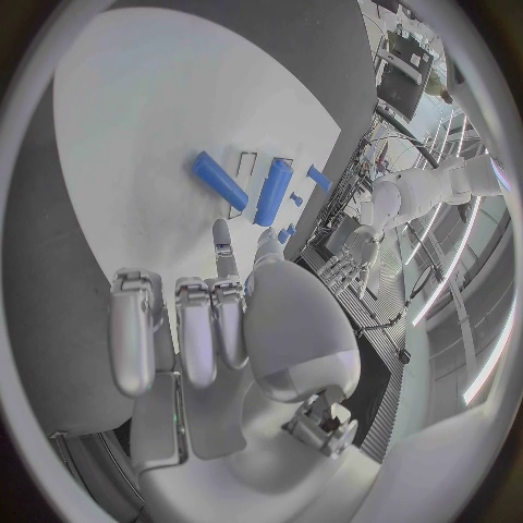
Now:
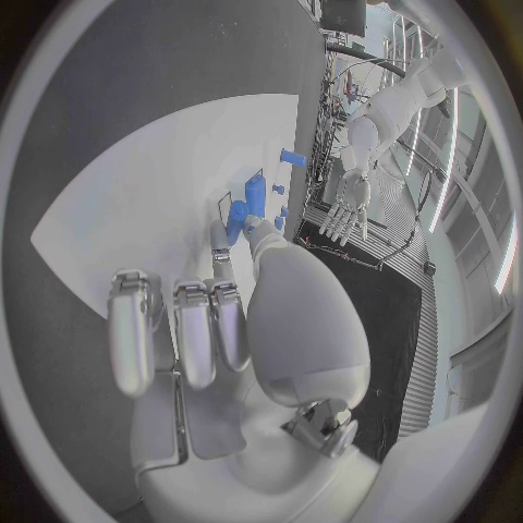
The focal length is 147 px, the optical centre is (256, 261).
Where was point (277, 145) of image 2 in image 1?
[308, 157]
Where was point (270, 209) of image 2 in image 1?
[281, 217]
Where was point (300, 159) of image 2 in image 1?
[326, 182]
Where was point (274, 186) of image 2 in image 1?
[292, 194]
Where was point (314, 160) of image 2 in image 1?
[330, 205]
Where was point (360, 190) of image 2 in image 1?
[368, 249]
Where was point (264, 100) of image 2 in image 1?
[314, 104]
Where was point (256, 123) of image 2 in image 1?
[301, 117]
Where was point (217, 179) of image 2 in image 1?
[249, 133]
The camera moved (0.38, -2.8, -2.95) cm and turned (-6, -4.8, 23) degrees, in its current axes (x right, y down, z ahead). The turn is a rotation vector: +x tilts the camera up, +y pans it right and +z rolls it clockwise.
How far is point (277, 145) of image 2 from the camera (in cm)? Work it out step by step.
In image 1: (308, 157)
Lens distortion: too large to triangulate
Depth: about 21.8 cm
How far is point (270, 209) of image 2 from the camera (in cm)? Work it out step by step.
In image 1: (281, 217)
Lens distortion: too large to triangulate
Depth: about 28.0 cm
